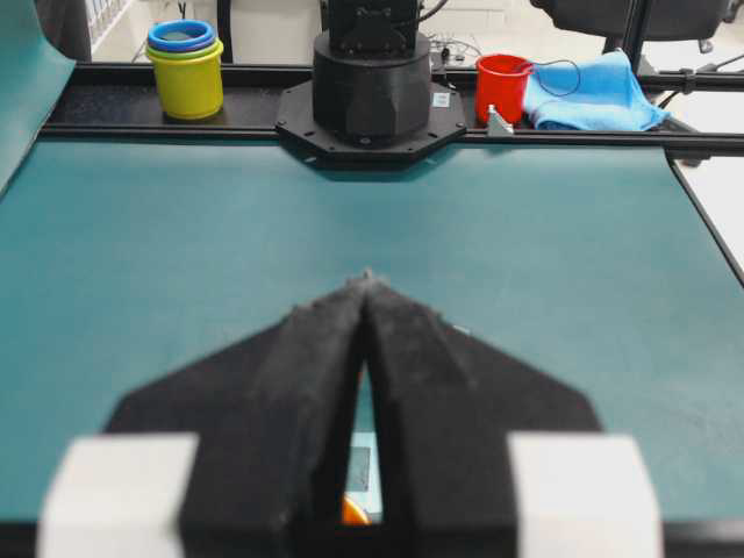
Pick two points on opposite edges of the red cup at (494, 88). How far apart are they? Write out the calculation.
Actual size ≈ 5.5 cm
Edge pixels: (476, 88), (525, 90)
Apparent size = √((525 - 476)² + (90 - 88)²) = 49 px
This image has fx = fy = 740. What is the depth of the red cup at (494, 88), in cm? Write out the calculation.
Depth = focal length · actual size / apparent size = 740 · 5.5 / 49 = 83.1 cm
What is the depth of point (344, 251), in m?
0.657
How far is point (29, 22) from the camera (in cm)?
85.7
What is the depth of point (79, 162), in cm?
80.0
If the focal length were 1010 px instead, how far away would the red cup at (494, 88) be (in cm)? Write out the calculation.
Depth = focal length · actual size / apparent size = 1010 · 5.5 / 49 = 113.4 cm
